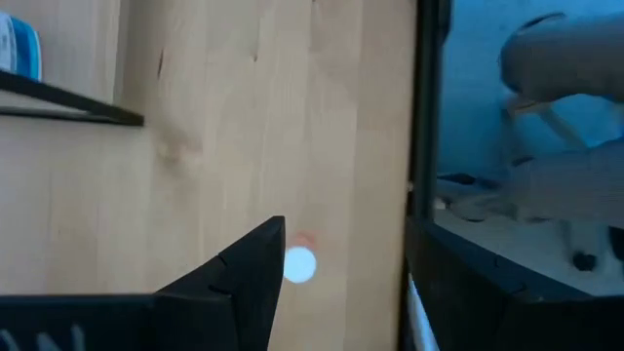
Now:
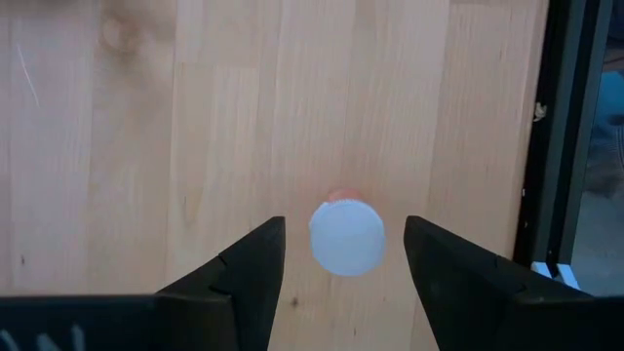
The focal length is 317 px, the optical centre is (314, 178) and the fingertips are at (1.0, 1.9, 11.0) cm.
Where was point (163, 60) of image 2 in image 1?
[193, 162]
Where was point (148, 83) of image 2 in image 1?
[185, 178]
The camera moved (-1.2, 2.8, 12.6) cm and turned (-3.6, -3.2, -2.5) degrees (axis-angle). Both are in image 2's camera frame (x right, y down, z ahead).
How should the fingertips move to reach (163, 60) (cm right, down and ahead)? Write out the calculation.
In image 1: (193, 162)
Lens distortion: small
With the camera's turn undone = (193, 162) rotated by (3.6, 3.2, 2.5) degrees = (213, 138)
Disparity in y = 138 − 60 = 78 px
Pixels from centre = 138 − 178 = -40 px
Depth = (focal length × move down − pixels from centre × move ahead) ÷ disparity = (317 × 2.8 − (-40) × 12.6) ÷ 78 = (887.6 − (-504)) ÷ 78 = 1391.6 ÷ 78 = 17.8 cm
Right of the camera = (x − centre x) × depth ÷ focal length = (163 − 314) × 17.8 ÷ 317 = -8.5 cm
Down from the camera = (y − centre y) × depth ÷ focal length = (60 − 178) × 17.8 ÷ 317 = -6.6 cm
Offset = (right, down, depth) − fingertips = (-8.5, -6.6, 17.8) − (1.0, 1.9, 11.0) = (-9.5, -8.5, 6.8) cm
Between the fingers? no
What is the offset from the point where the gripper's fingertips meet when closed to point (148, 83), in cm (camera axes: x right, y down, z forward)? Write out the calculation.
In image 1: (185, 178)
Lens distortion: small
With the camera's turn undone = (185, 178) rotated by (3.6, 3.2, 2.5) degrees = (205, 153)
Disparity in y = 153 − 83 = 70 px
Pixels from centre = 153 − 178 = -25 px
Depth = (focal length × move down − pixels from centre × move ahead) ÷ disparity = (317 × 2.8 − (-25) × 12.6) ÷ 70 = (887.6 − (-315)) ÷ 70 = 1202.6 ÷ 70 = 17.2 cm
Right of the camera ≈ -9.2 cm
Down from the camera ≈ -5.2 cm
Offset = (right, down, depth) − fingertips = (-9.2, -5.2, 17.2) − (1.0, 1.9, 11.0) = (-10.2, -7.1, 6.2) cm
Between the fingers? no
